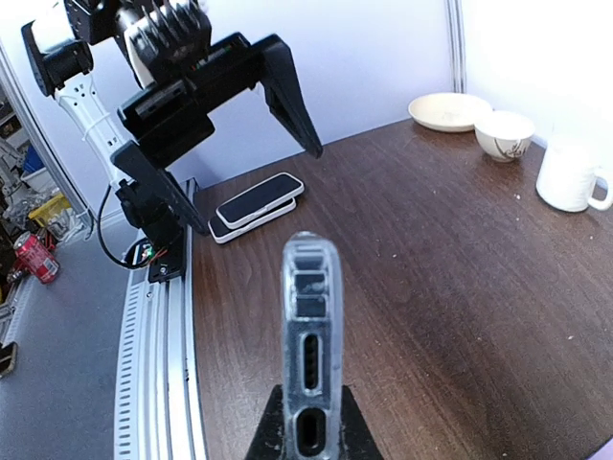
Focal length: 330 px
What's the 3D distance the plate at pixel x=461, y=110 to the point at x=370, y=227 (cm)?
43.6 cm.
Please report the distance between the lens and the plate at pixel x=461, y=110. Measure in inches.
26.8 in.
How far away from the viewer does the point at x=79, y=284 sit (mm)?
527 mm.
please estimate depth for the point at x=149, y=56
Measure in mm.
114 mm.
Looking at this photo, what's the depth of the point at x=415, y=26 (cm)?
64.7 cm.
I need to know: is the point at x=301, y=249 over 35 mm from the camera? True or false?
True.
